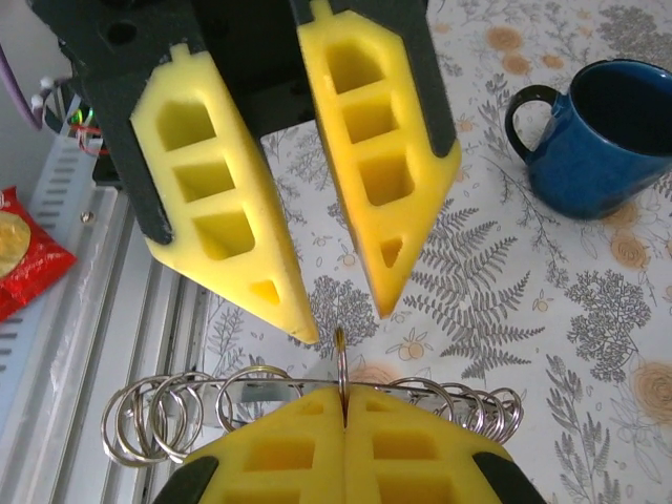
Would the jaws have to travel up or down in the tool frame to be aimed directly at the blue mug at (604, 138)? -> up
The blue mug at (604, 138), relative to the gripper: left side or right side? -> right
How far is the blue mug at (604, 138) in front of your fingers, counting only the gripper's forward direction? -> 7.5in
